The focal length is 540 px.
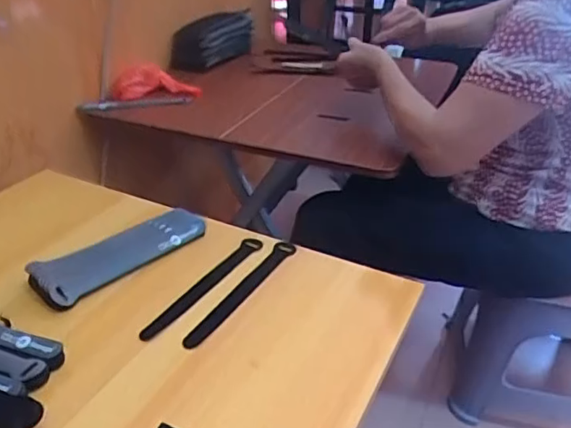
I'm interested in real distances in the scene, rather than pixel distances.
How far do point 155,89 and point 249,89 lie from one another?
0.21 m

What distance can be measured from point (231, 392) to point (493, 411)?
734 mm

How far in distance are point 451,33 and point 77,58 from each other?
0.70 metres

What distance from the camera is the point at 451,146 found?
722 mm

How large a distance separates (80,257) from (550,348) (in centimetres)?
88.1

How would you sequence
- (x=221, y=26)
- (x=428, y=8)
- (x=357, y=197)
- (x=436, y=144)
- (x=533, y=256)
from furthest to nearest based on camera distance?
(x=428, y=8)
(x=221, y=26)
(x=357, y=197)
(x=533, y=256)
(x=436, y=144)

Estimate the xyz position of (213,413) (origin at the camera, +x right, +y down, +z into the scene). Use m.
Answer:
(-0.060, 0.167, 0.454)

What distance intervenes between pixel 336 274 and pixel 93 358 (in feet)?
0.89

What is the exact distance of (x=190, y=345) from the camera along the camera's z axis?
52.2cm

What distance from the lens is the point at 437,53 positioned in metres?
1.16

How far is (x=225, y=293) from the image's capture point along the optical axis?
1.912ft

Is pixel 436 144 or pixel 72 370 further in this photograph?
pixel 436 144

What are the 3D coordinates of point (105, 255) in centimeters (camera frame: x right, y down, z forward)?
(-20.8, 4.8, 62.6)

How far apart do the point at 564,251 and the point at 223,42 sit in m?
0.89

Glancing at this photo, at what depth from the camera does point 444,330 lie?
4.239 feet

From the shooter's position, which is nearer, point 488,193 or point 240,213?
point 488,193

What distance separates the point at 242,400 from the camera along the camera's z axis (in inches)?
18.48

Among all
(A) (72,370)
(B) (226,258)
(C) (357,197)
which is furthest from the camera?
(C) (357,197)

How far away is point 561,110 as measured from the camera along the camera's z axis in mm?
692

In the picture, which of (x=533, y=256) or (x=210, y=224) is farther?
(x=533, y=256)

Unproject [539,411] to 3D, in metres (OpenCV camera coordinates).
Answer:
(0.470, 0.365, 1.006)

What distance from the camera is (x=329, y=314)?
578 millimetres

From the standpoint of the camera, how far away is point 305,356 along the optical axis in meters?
0.53
